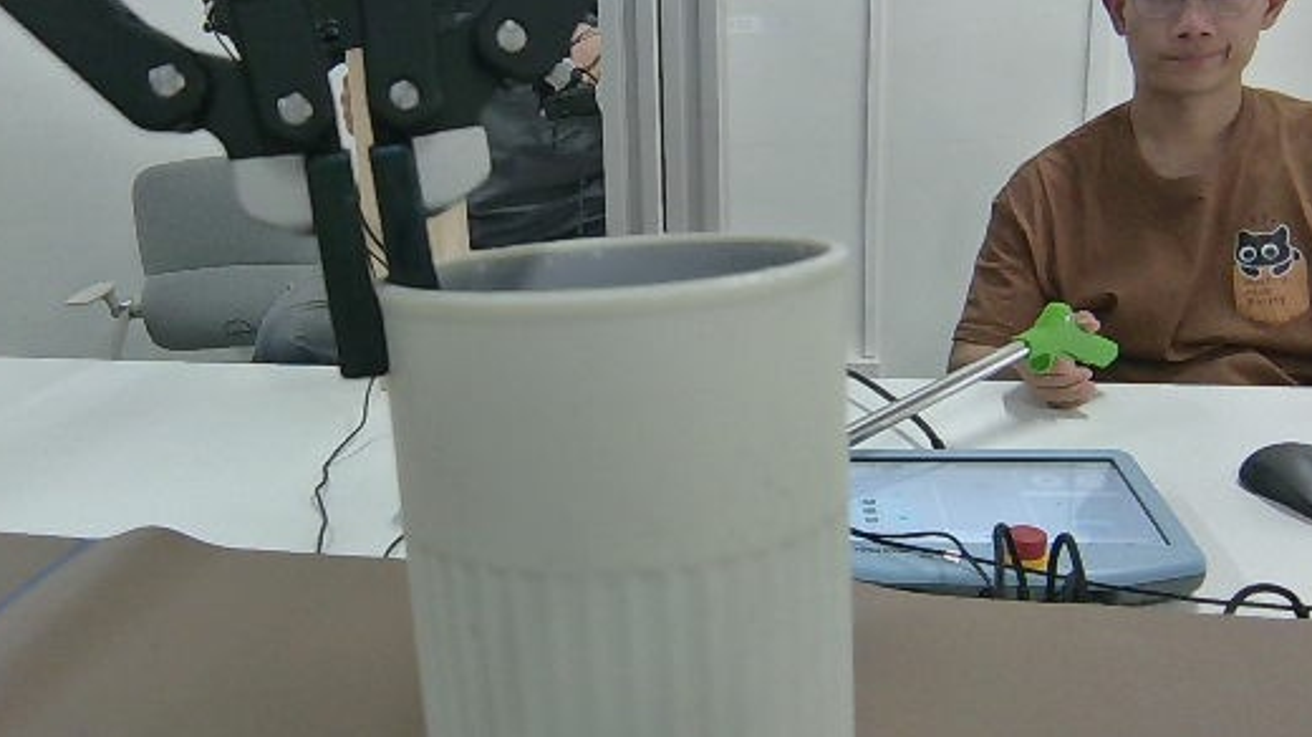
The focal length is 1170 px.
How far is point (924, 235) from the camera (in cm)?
249.4
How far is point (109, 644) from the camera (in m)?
0.646
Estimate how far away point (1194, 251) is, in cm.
142.3
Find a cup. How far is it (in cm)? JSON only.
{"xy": [619, 407], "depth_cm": 13.9}
